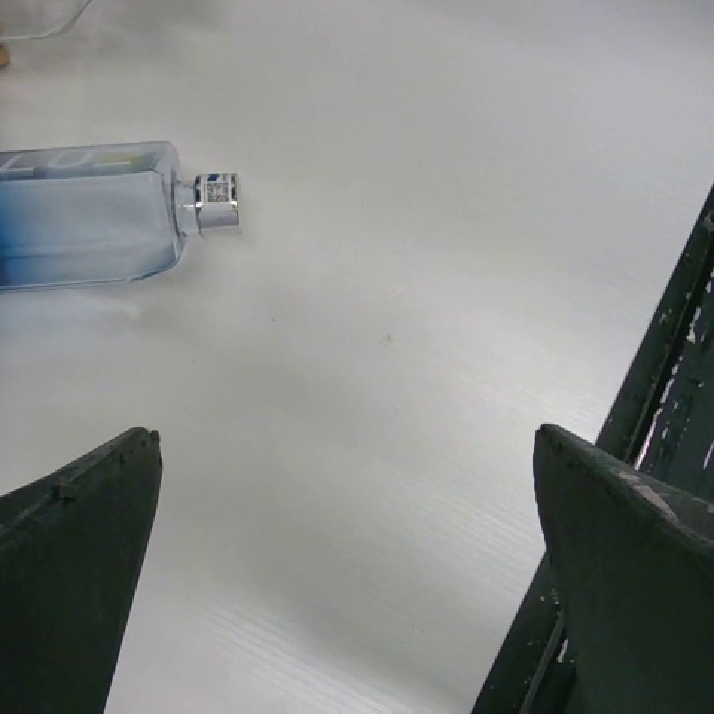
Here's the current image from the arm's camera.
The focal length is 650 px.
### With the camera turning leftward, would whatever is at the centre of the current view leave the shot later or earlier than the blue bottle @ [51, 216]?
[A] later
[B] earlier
B

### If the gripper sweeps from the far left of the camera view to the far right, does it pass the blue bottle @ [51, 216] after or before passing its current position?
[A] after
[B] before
B

